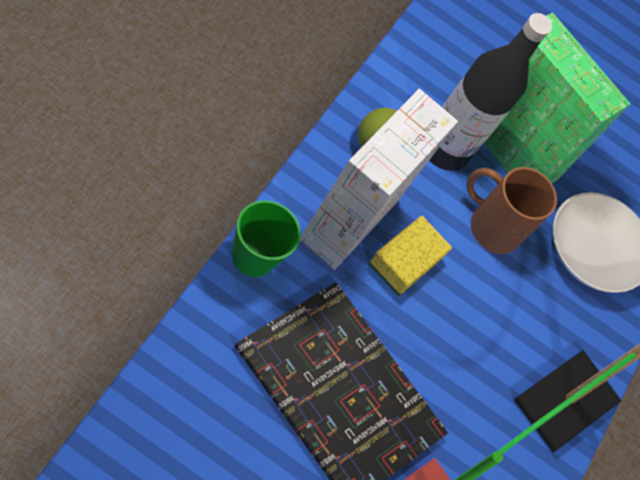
What distance separates the book @ (341,389) from the camera?
[A] 1.51 m
[B] 1.00 m
[C] 0.66 m

A

depth from camera for the cup @ (264,237)
[A] 0.50 m
[B] 1.57 m
[C] 0.89 m
[D] 2.79 m

B

Figure out the depth difference between the spot at (251,191) and the closer sponge @ (410,255)
[A] 0.53 m
[B] 1.79 m
[C] 0.29 m
[D] 0.97 m

D

Tell me the distance from the viewpoint to the spot at (557,31).
[A] 2.41 m
[B] 1.60 m
[C] 3.63 m

B

what is distance of the spot at (274,133) to the camera
[A] 2.65 m
[B] 6.84 m
[C] 1.65 m
[D] 4.26 m

A

Camera-to-box @ (377,178) range?
[A] 2.52 m
[B] 4.48 m
[C] 7.95 m
[D] 1.42 m

D

If I drew a straight line from the cup @ (264,237) to the book @ (341,389), how long would it be?
[A] 0.22 m
[B] 0.72 m
[C] 0.40 m

A

The spot at (451,399) — depth?
[A] 1.56 m
[B] 2.43 m

A

